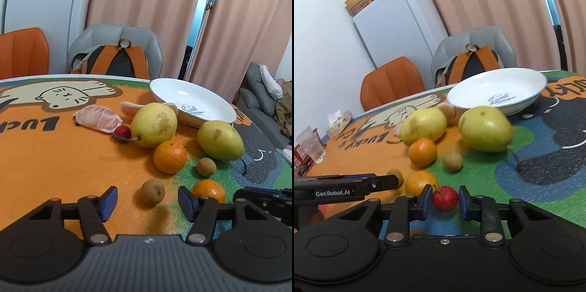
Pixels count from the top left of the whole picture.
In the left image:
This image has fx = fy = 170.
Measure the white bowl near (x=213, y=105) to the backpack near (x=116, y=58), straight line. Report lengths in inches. roughly 19.2 inches
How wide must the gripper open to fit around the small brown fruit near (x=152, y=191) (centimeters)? roughly 2.8 centimeters
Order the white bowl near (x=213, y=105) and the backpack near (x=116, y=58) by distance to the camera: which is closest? the white bowl
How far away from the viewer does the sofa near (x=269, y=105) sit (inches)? roughly 60.8 inches
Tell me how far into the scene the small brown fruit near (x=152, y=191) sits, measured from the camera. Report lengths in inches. roughly 6.5 inches
